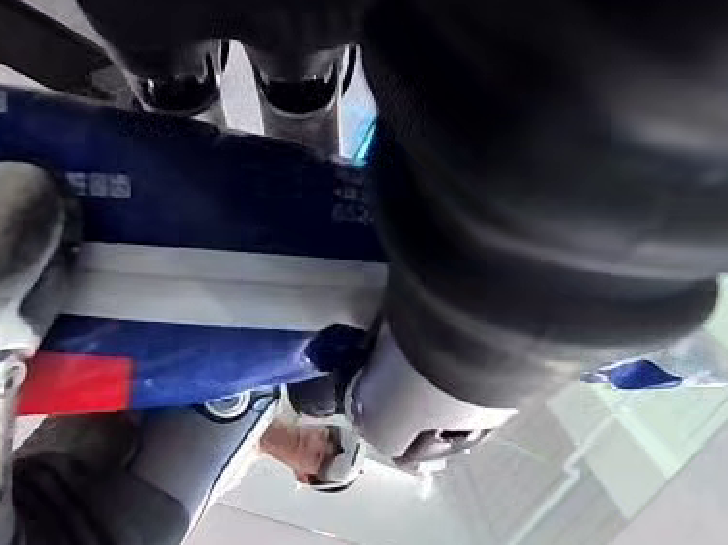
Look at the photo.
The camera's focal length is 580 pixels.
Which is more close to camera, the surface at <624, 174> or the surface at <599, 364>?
The surface at <624, 174>.
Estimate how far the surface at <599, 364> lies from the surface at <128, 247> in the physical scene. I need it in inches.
3.5 in.
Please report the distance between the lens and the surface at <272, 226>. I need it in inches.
4.7 in.
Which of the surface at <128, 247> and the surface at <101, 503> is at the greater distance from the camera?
The surface at <101, 503>.
